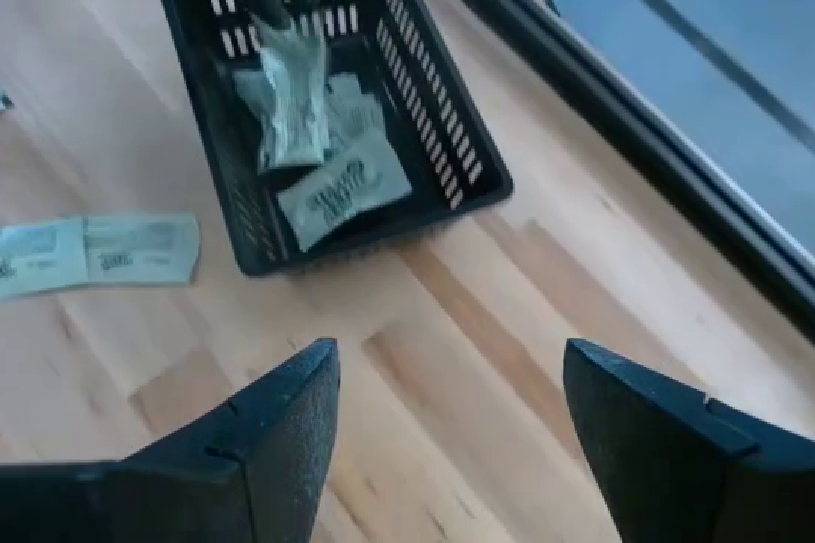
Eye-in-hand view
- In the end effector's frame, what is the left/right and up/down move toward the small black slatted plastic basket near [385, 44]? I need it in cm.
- left: 3 cm and up: 8 cm
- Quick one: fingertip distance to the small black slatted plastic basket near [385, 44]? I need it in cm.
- 21 cm
